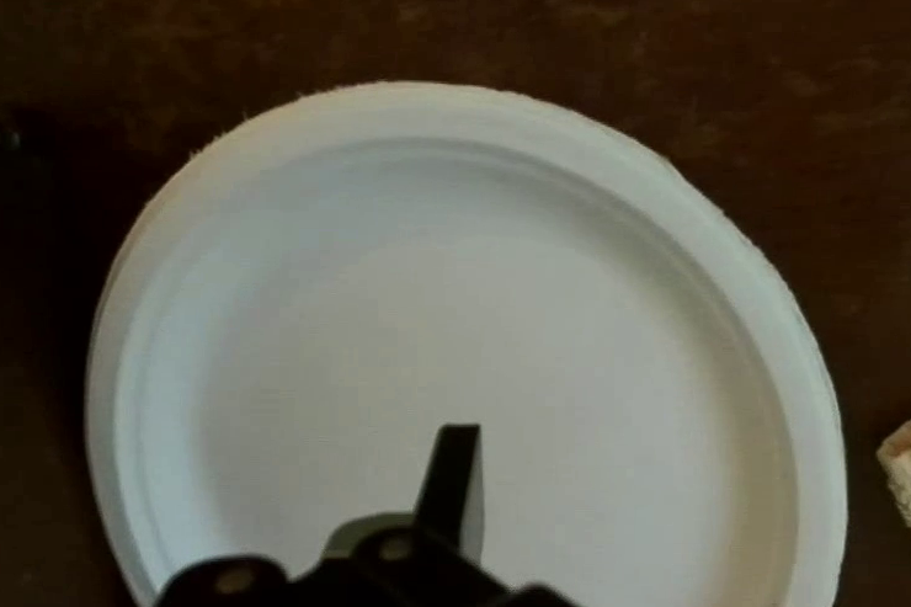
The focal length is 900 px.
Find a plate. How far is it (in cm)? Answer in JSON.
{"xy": [426, 259], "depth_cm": 29.3}
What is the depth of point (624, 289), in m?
0.280
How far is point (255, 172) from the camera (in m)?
0.281
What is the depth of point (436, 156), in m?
0.272
